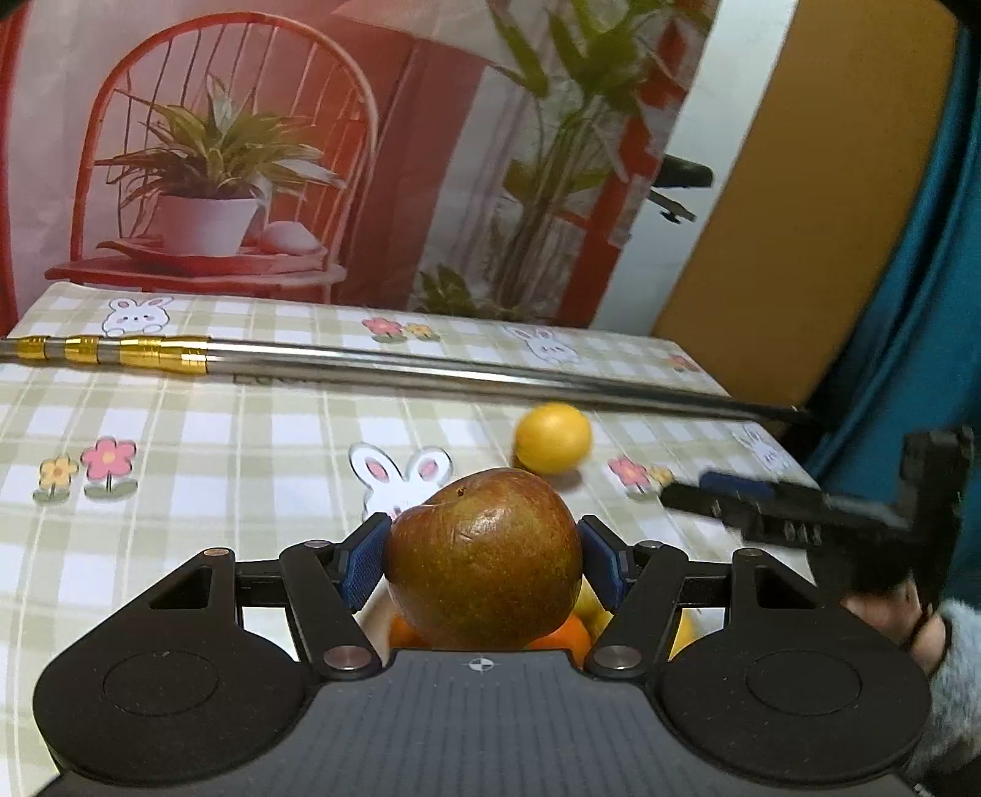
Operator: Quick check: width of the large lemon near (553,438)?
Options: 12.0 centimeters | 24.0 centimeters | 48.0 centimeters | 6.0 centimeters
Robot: 6.0 centimeters
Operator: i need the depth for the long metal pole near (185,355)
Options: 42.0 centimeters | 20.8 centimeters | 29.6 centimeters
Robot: 29.6 centimeters
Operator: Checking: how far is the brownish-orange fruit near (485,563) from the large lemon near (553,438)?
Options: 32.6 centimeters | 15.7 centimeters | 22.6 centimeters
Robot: 22.6 centimeters
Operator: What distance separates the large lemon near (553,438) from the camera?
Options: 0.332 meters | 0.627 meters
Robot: 0.332 meters
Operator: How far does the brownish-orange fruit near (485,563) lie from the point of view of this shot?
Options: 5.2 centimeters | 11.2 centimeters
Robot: 11.2 centimeters
